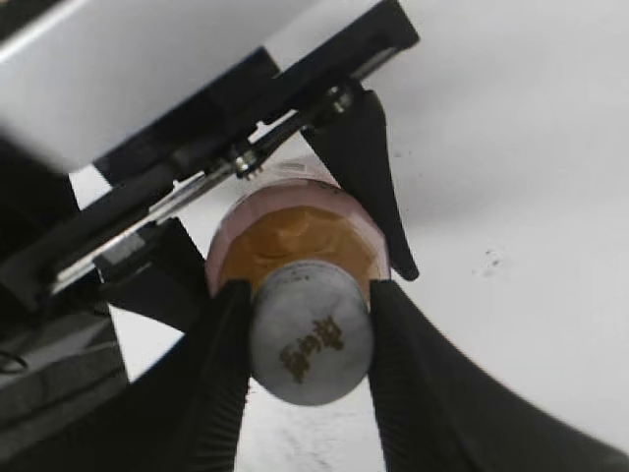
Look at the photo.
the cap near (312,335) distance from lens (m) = 0.104
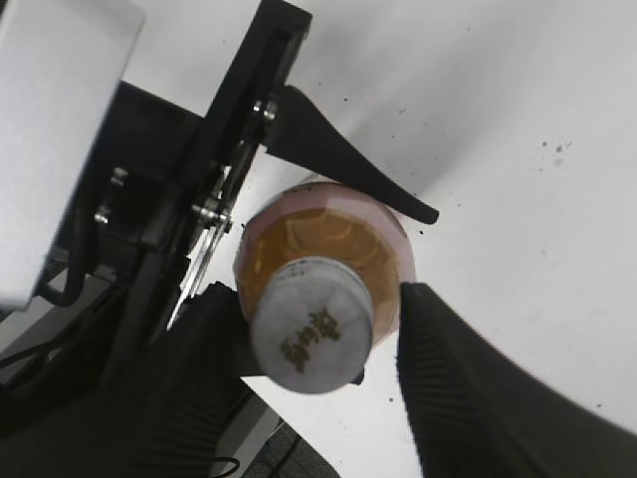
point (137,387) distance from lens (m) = 0.077
